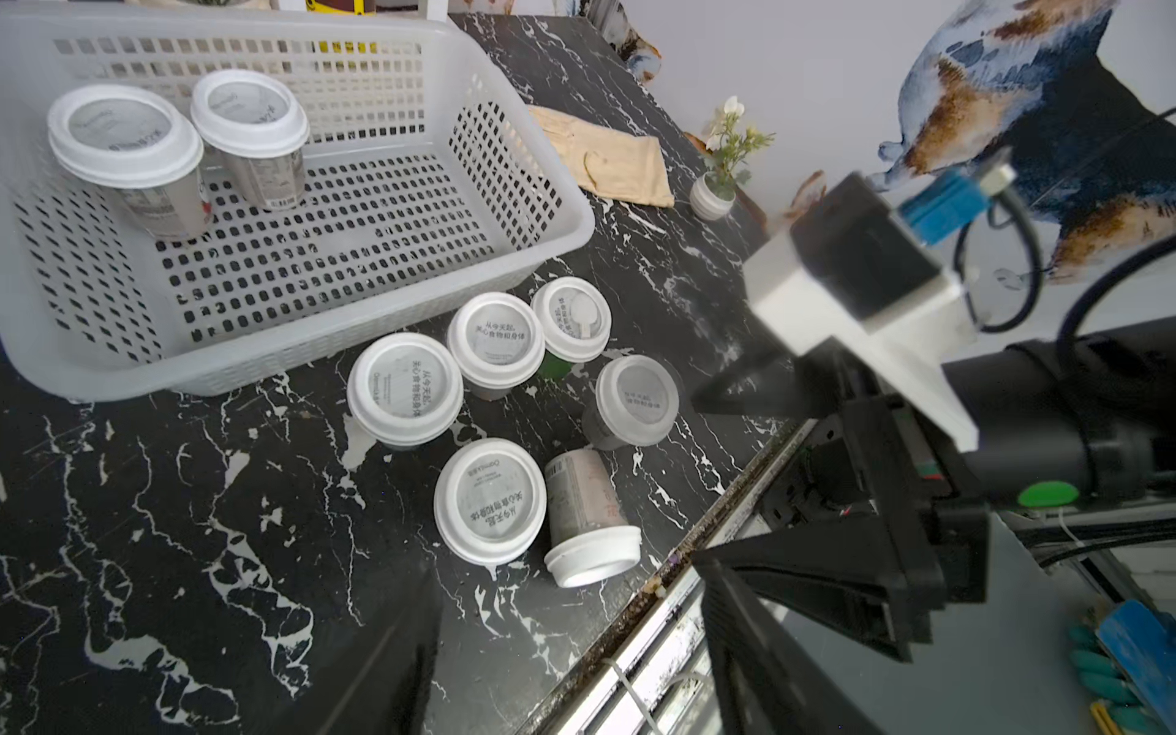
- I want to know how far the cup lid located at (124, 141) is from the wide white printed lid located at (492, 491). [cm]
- 31.7 centimetres
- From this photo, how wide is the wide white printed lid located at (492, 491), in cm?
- 6.8 centimetres
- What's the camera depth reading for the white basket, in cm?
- 43.2 centimetres
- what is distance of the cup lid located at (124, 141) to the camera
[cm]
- 26.4 centimetres
